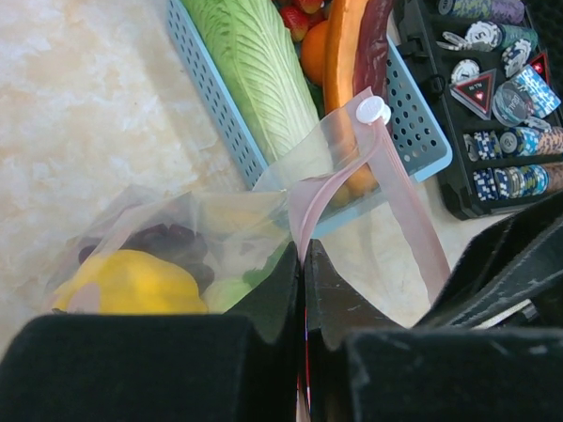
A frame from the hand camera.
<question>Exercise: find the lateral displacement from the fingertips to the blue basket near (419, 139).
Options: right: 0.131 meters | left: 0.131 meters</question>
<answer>right: 0.131 meters</answer>
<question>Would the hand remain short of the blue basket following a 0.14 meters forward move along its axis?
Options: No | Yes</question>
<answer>Yes</answer>
